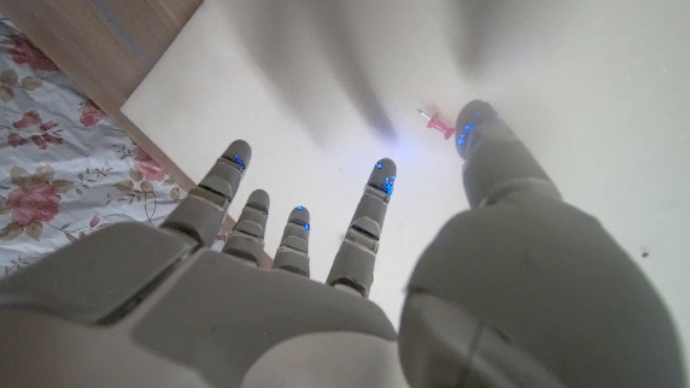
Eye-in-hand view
* **distance camera to the white mat @ (619,85):** 13.6 centimeters.
